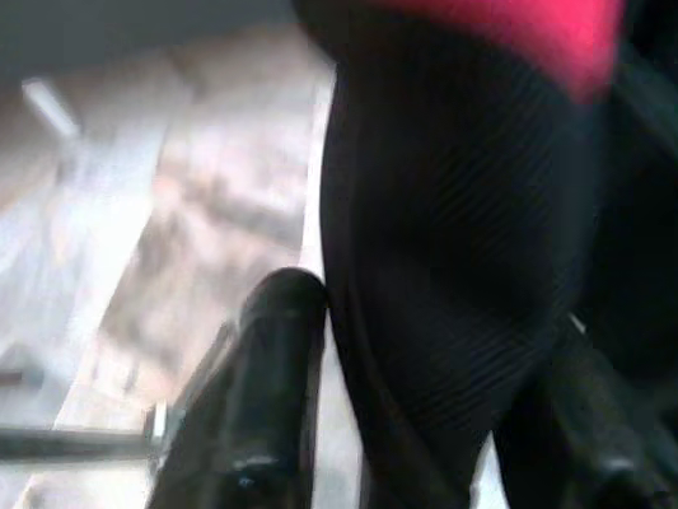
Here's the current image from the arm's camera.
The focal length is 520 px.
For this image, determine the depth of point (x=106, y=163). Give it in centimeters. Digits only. 102.5
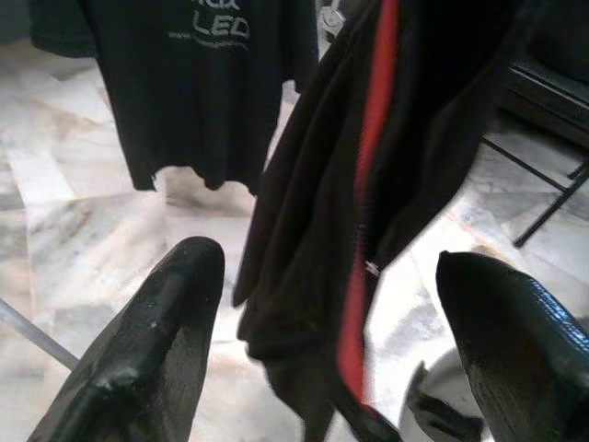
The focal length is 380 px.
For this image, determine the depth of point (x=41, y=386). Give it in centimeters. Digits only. 75.4
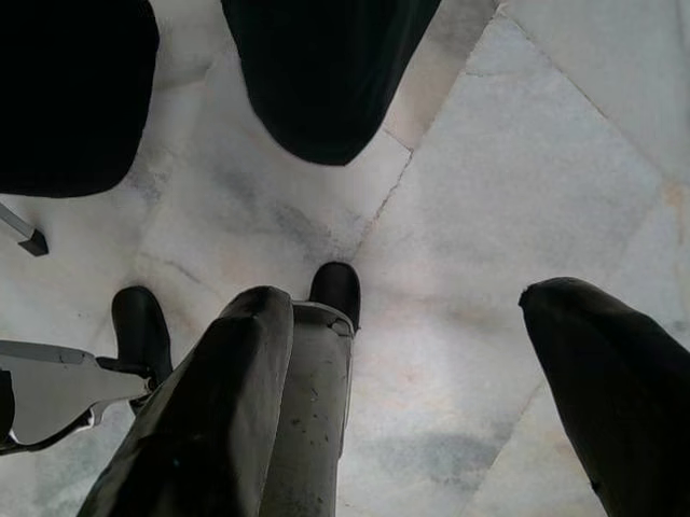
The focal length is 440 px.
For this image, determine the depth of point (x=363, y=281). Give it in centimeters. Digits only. 62.7
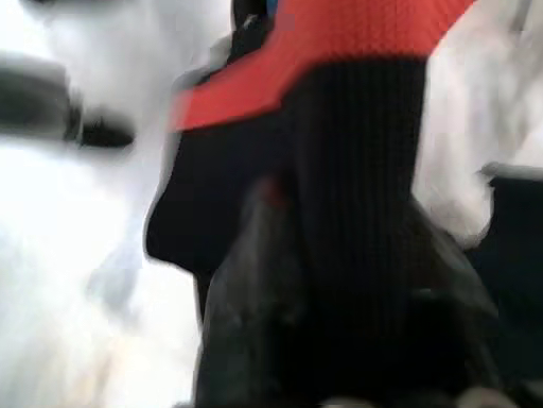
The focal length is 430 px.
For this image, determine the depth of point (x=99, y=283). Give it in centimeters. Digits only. 82.5
